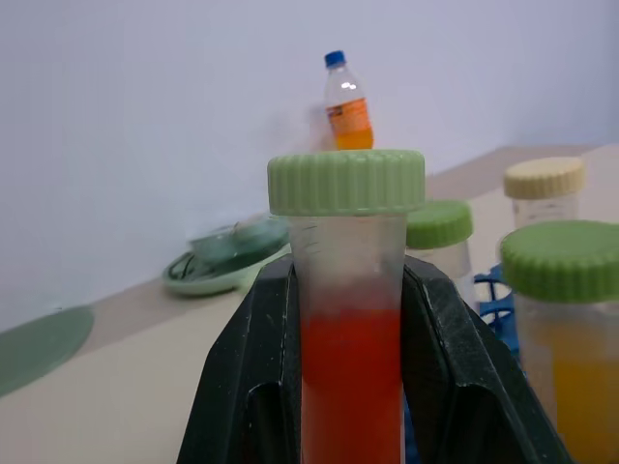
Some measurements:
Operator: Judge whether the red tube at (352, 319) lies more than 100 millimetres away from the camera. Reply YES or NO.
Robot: NO
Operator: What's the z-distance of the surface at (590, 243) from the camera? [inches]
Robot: 4.1 inches
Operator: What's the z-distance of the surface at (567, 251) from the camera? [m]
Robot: 0.103 metres
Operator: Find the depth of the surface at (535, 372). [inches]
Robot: 4.8 inches
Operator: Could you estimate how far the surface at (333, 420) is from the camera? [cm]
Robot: 8.4 centimetres
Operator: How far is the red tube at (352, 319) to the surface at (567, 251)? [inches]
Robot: 2.7 inches
